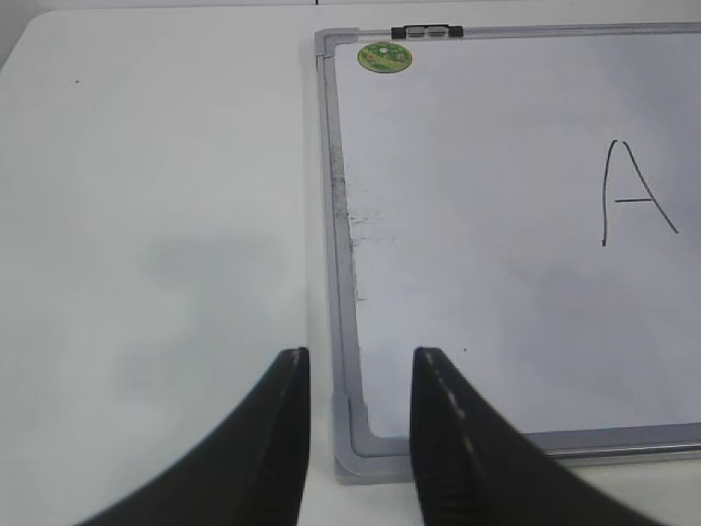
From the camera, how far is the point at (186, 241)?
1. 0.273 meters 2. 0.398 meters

2

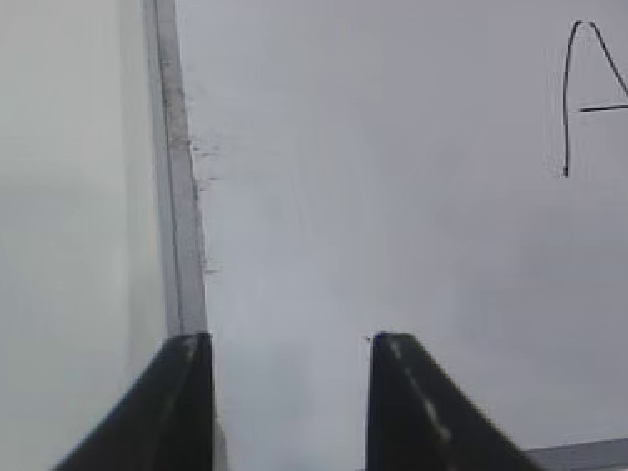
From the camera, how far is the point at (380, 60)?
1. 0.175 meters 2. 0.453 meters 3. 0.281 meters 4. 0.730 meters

2

